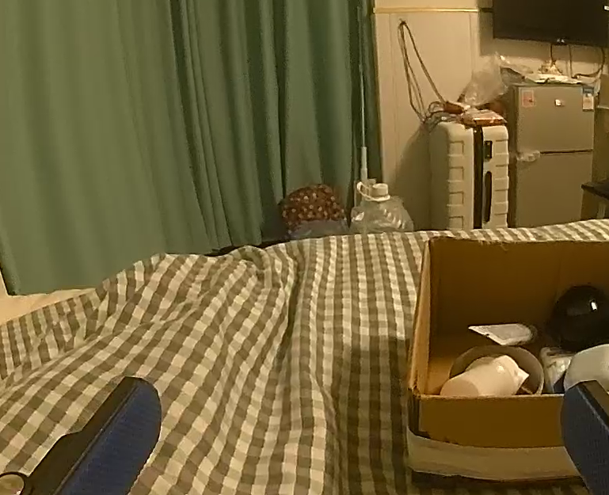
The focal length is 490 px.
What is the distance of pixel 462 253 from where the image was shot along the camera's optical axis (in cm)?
41.9

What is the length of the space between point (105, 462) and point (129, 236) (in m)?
1.45

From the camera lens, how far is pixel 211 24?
6.979 ft

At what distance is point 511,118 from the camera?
6.171 feet

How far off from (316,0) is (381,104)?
606 millimetres

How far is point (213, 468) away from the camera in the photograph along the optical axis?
284 mm

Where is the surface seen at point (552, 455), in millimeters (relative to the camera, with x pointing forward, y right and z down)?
(271, 160, 139)

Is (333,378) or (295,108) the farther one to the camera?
(295,108)

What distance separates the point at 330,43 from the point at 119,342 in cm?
213.1

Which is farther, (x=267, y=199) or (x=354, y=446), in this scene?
(x=267, y=199)

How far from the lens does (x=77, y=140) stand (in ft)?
3.78

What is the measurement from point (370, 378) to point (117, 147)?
1.22 meters

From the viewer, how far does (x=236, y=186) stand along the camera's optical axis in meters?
2.40

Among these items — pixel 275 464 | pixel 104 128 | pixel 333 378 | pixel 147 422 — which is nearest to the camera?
pixel 147 422

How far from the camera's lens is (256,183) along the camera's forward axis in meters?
2.42

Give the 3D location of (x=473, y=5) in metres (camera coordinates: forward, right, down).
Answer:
(2.029, 0.784, -1.164)

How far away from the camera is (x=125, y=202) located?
1427mm
